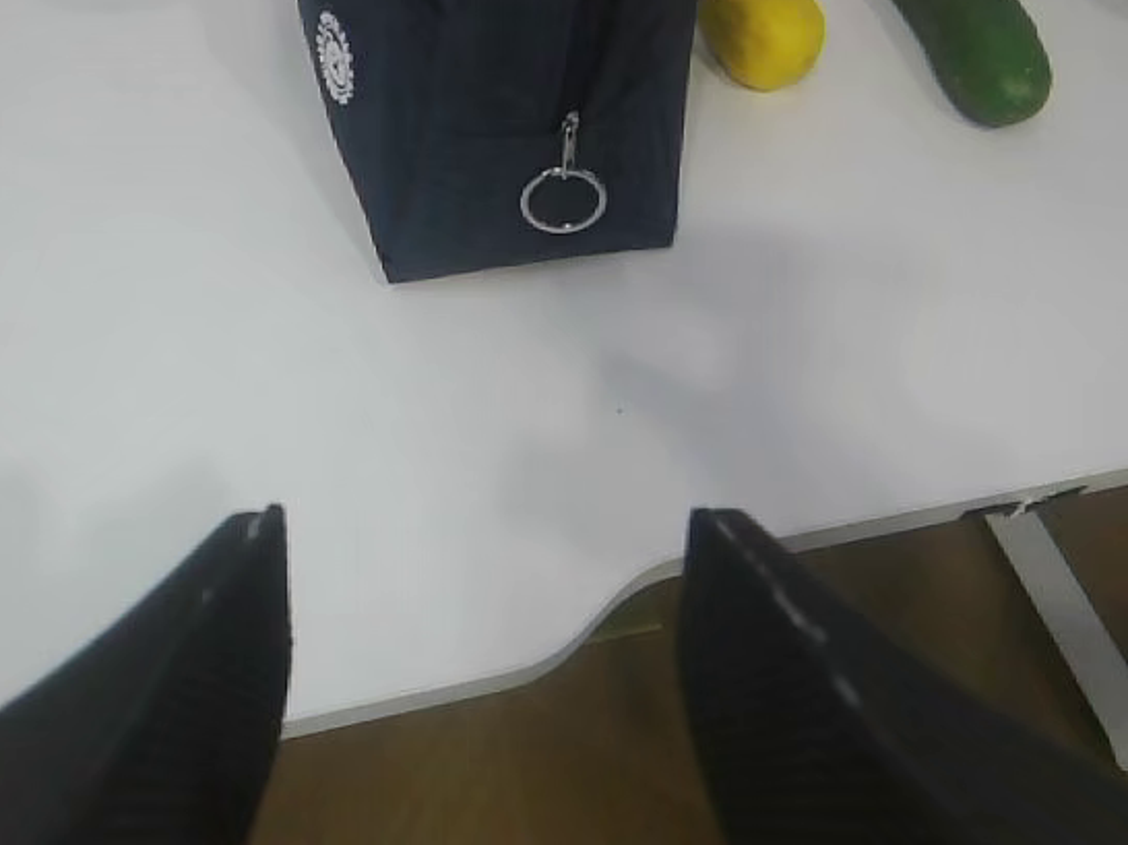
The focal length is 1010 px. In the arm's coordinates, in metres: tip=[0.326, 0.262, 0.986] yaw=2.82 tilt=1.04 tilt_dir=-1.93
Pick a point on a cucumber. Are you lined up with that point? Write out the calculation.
Cucumber: at (978, 38)
Going straight down, the gripper lands: below the image
Error right in the image ≈ 0.224 m
Error up in the image ≈ 0.322 m
Image right, in the arm's axes = (cos(yaw), sin(yaw)) = (cos(2.82), sin(2.82)) = (-0.949, 0.316)
Image up, in the arm's axes = (-sin(yaw), cos(yaw)) = (-0.316, -0.949)
Move = error right × image right + error up × image up = 0.224 × (-0.949, 0.316) + 0.322 × (-0.316, -0.949) = (-0.314, -0.235) m
Target = tip + move = (0.326, 0.262) + (-0.314, -0.235) = (0.012, 0.027) m
Length of the move = √((-0.314)² + (-0.235)²) = 0.392 m
Lined up (within 0.02 m)? 0.392 ≥ 0.02, so no
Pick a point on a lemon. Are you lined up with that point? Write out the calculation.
Lemon: at (763, 23)
Going straight down, the gripper lands: below the image
Error right in the image ≈ 0.129 m
Error up in the image ≈ 0.318 m
Image right, in the arm's axes = (cos(yaw), sin(yaw)) = (cos(2.82), sin(2.82)) = (-0.949, 0.316)
Image up, in the arm's axes = (-sin(yaw), cos(yaw)) = (-0.316, -0.949)
Move = error right × image right + error up × image up = 0.129 × (-0.949, 0.316) + 0.318 × (-0.316, -0.949) = (-0.223, -0.261) m
Target = tip + move = (0.326, 0.262) + (-0.223, -0.261) = (0.103, 0.001) m
Length of the move = √((-0.223)² + (-0.261)²) = 0.343 m
Lined up (within 0.02 m)? 0.343 ≥ 0.02, so no
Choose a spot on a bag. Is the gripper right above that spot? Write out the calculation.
Bag: at (496, 3)
Going straight down, the gripper lands: below the image
Error right in the image ≈ 0.007 m
Error up in the image ≈ 0.200 m
Image right, in the arm's axes = (cos(yaw), sin(yaw)) = (cos(2.82), sin(2.82)) = (-0.949, 0.316)
Image up, in the arm's axes = (-sin(yaw), cos(yaw)) = (-0.316, -0.949)
Move = error right × image right + error up × image up = 0.007 × (-0.949, 0.316) + 0.200 × (-0.316, -0.949) = (-0.070, -0.188) m
Target = tip + move = (0.326, 0.262) + (-0.070, -0.188) = (0.256, 0.074) m
Length of the move = √((-0.070)² + (-0.188)²) = 0.201 m
Lined up (within 0.02 m)? 0.201 ≥ 0.02, so no
